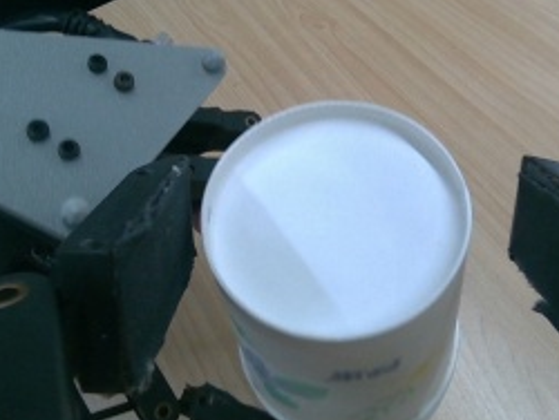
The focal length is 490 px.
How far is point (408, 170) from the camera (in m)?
0.116
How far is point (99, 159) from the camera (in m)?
0.102
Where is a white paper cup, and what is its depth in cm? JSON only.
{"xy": [338, 208], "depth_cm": 11.2}
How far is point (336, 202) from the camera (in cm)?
11.3
